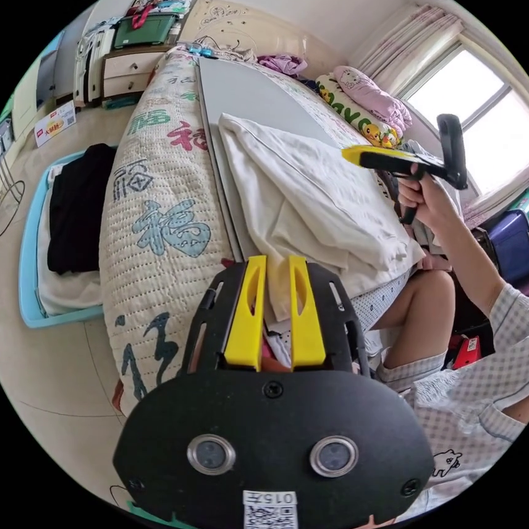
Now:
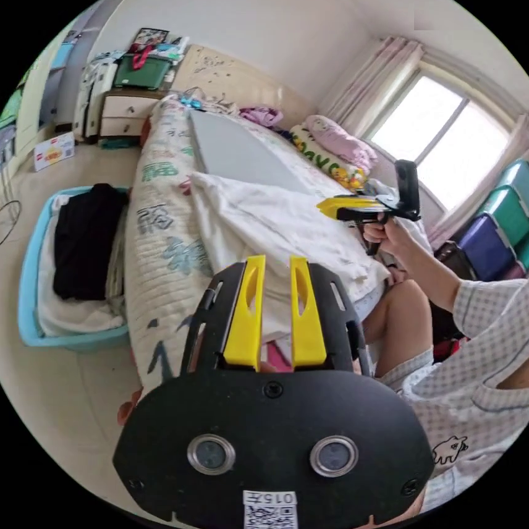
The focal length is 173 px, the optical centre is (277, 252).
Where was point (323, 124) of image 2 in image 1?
[353, 76]
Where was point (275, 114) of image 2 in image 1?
[298, 62]
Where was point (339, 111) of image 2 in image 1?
[372, 66]
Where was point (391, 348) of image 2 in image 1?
[406, 339]
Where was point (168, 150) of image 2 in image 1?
[164, 97]
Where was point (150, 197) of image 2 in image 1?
[131, 152]
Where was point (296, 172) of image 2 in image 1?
[322, 123]
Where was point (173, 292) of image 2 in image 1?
[142, 281]
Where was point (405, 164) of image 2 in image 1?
moved
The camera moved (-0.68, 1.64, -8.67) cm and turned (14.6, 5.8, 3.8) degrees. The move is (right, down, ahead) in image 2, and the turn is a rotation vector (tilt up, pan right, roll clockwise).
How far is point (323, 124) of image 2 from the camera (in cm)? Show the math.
Match in image 1: (353, 76)
Lens distortion: too large to triangulate
Depth by eye ≈ 146.3 cm
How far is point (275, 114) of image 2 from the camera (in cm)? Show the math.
Match in image 1: (298, 62)
Lens distortion: too large to triangulate
Depth by eye ≈ 166.8 cm
